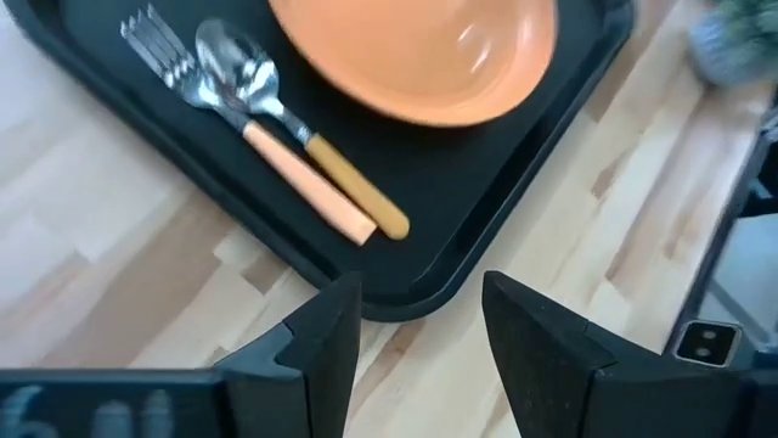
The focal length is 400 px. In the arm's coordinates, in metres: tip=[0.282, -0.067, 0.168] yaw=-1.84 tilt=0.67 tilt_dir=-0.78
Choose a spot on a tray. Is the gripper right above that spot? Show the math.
Tray: pixel (455, 174)
Spot straight below the gripper: (315, 303)
Gap right in the picture ≈ 0.107 m
Gap up in the picture ≈ 0.103 m
Picture right, in the arm's axes = (cos(yaw), sin(yaw)) = (cos(-1.84), sin(-1.84)) = (-0.266, -0.964)
Picture up, in the arm's axes = (-sin(yaw), cos(yaw)) = (0.964, -0.266)
Move = gap right × picture right + gap up × picture up = 0.107 × (-0.266, -0.964) + 0.103 × (0.964, -0.266) = (0.071, -0.131) m
Goal = tip + move = (0.282, -0.067) + (0.071, -0.131) = (0.353, -0.198) m
Distance to move = √(0.071² + (-0.131)²) = 0.149 m
Lined up (within 0.02 m)? 0.149 ≥ 0.02, so no
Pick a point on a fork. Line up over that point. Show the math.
Fork: pixel (150, 37)
Spot straight below the gripper: (315, 303)
Gap right in the picture ≈ -0.119 m
Gap up in the picture ≈ 0.173 m
Picture right, in the arm's axes = (cos(yaw), sin(yaw)) = (cos(-1.84), sin(-1.84)) = (-0.266, -0.964)
Picture up, in the arm's axes = (-sin(yaw), cos(yaw)) = (0.964, -0.266)
Move = gap right × picture right + gap up × picture up = -0.119 × (-0.266, -0.964) + 0.173 × (0.964, -0.266) = (0.198, 0.069) m
Goal = tip + move = (0.282, -0.067) + (0.198, 0.069) = (0.480, 0.002) m
Distance to move = √(0.198² + 0.069²) = 0.210 m
Lined up already (within 0.02 m)? 0.210 ≥ 0.02, so no
